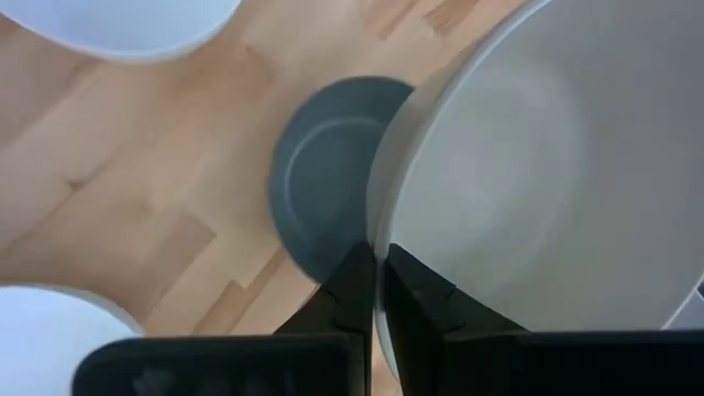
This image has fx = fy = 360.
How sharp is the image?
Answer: It is somewhat soft and blurry.
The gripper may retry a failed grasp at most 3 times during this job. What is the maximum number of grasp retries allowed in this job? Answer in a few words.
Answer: 3 retries
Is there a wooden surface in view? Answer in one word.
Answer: Yes
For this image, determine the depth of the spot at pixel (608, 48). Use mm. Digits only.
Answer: 133
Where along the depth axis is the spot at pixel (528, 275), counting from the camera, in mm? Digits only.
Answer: 172
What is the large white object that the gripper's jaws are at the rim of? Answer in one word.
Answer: Bowl
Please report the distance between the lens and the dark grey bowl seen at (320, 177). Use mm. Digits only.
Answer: 270
